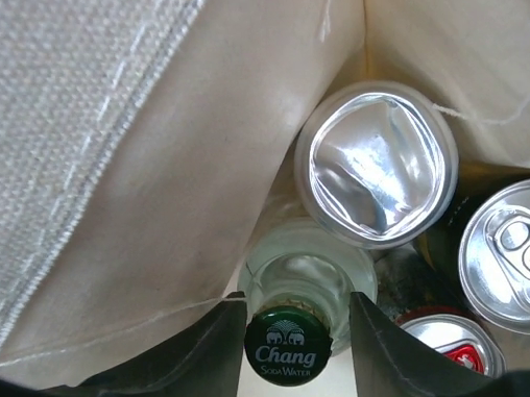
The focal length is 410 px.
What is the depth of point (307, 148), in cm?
13.6
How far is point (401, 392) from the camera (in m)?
0.063
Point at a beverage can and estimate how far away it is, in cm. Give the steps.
Position in the image: (376, 156)
Edges: (318, 222), (432, 108)
Apparent size = √((432 − 318)² + (222 − 108)²) = 161 px
Real size ≈ 5.2 cm
Distance = focal length × real size ÷ apparent size = 410 × 5.2 ÷ 161 = 13.2 cm
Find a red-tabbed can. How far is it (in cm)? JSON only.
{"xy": [412, 296], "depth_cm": 18.0}
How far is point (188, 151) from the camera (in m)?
0.072
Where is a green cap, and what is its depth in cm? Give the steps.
Position in the image: (287, 341)
Edges: (245, 345), (330, 345)
Apparent size = 330 − 245 = 85 px
Real size ≈ 2.6 cm
Distance = focal length × real size ÷ apparent size = 410 × 2.6 ÷ 85 = 12.5 cm
